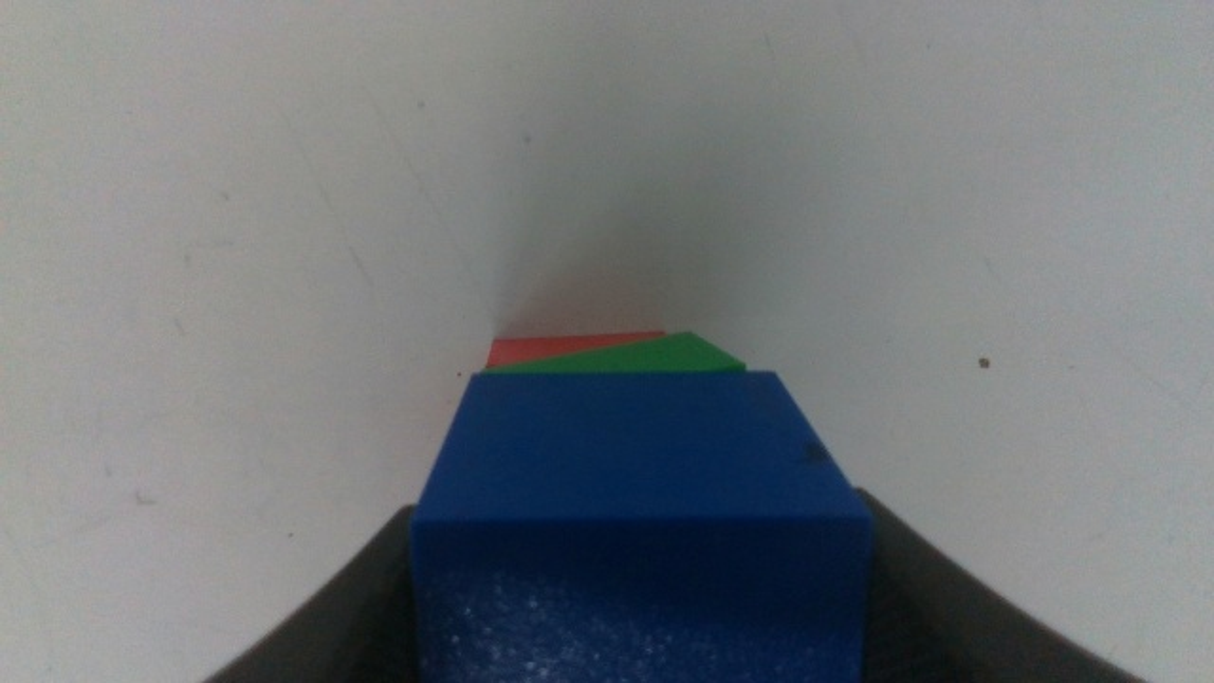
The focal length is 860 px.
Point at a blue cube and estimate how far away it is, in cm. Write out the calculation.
Pixel: (642, 522)
Edge pixels: (412, 527), (869, 527)
Size in pixels = 869 - 412 = 457 px
Real size ~ 5.5 cm
Depth = focal length * real size / size in pixels = 860 * 5.5 / 457 = 10.4 cm
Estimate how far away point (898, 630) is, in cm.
9.1
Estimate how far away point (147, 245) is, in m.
0.227
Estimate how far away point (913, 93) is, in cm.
24.5
